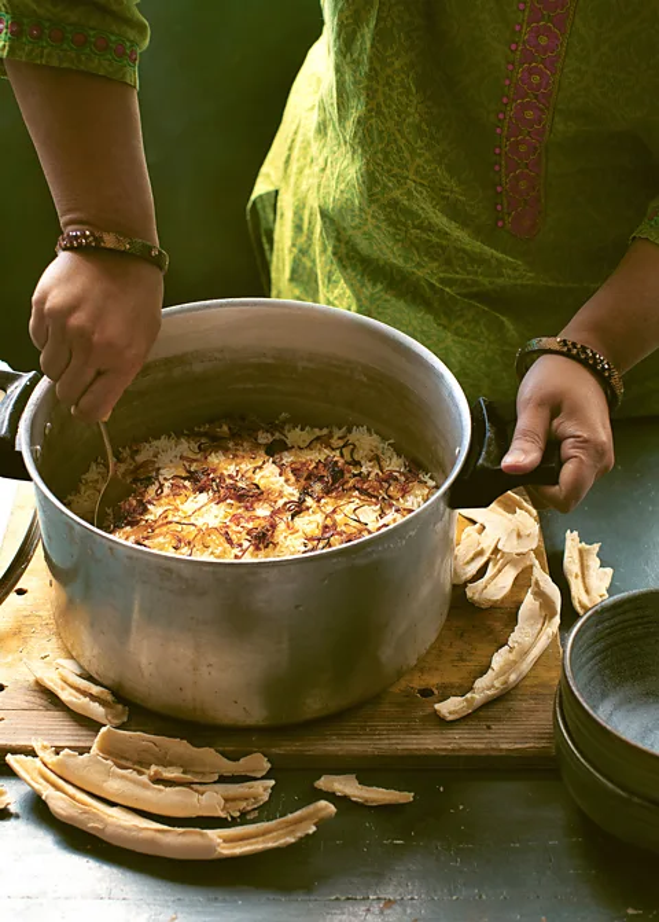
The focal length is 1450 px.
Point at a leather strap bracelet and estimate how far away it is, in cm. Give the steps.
Position in the image: (113, 245)
Opposite edges: (61, 237), (168, 256)
Size in the image = sqrt((168 - 61)^2 + (256 - 237)^2) = 109 px
Physical size: about 5.8 cm
Distance from the camera = focal length * physical size / size in the image = 1450 * 5.8 / 109 = 77.2 cm
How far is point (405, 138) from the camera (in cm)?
89.9
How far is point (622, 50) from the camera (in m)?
0.831
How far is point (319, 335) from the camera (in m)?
0.916
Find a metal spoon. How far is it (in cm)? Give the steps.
Position in the image: (111, 484)
Opposite edges: (99, 526), (105, 423)
Size in the image = sqrt((105 - 99)^2 + (526 - 423)^2) = 103 px
Physical size: about 6.5 cm
Distance from the camera = focal length * physical size / size in the image = 1450 * 6.5 / 103 = 91.5 cm
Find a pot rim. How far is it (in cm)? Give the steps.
Position in the image: (265, 302)
Opposite edges: (26, 463), (467, 401)
Size in the image = sqrt((467 - 26)^2 + (463 - 401)^2) = 445 px
Physical size: about 26.2 cm
Distance from the camera = focal length * physical size / size in the image = 1450 * 26.2 / 445 = 85.4 cm
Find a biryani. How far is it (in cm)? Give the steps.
Position in the image: (257, 489)
Opposite edges: (67, 500), (435, 484)
Size in the image = sqrt((435 - 67)^2 + (500 - 484)^2) = 368 px
Physical size: about 23.3 cm
Distance from the camera = focal length * physical size / size in the image = 1450 * 23.3 / 368 = 91.8 cm
